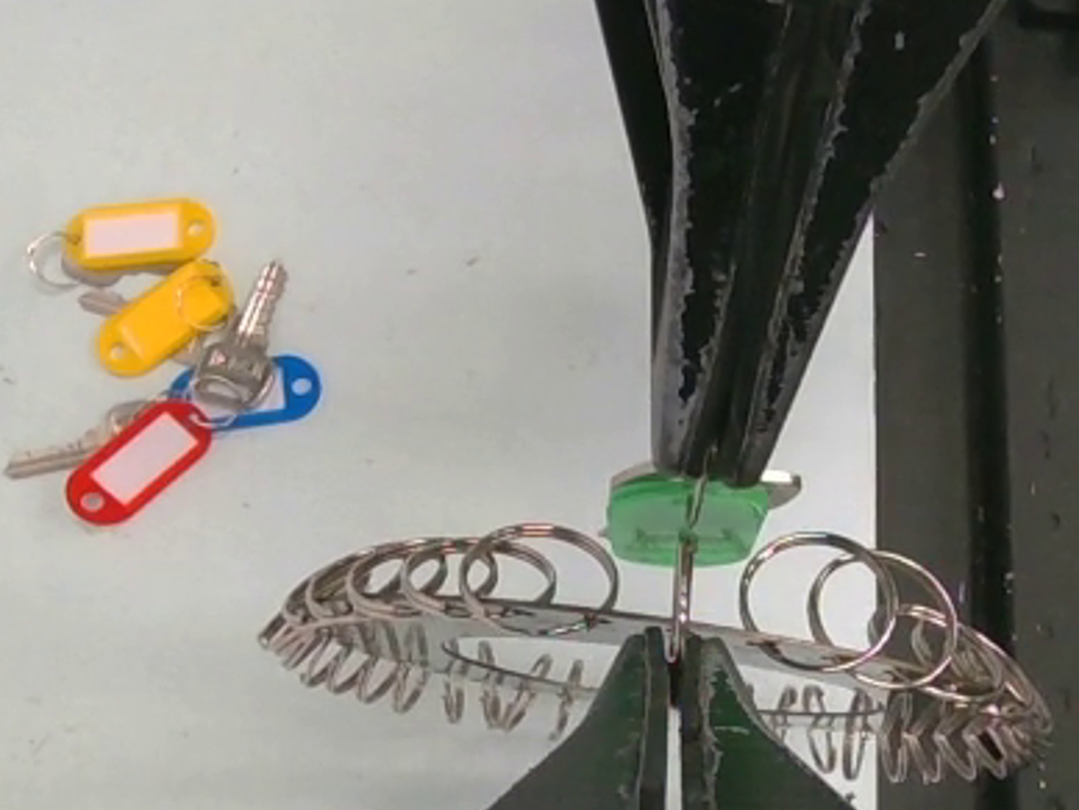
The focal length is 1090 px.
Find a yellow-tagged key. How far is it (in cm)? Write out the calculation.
Location: (187, 304)
Opposite edges: (102, 361), (227, 278)
Span in pixels = sqrt((227 - 102)^2 + (361 - 278)^2) = 150 px
Real span: about 4.8 cm
Distance = focal length * real span / span in pixels = 1090 * 4.8 / 150 = 34.9 cm
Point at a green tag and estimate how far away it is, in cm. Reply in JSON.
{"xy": [643, 516], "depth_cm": 14.6}
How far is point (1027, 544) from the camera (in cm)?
34.9
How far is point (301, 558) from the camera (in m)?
0.34
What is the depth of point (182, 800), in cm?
32.5
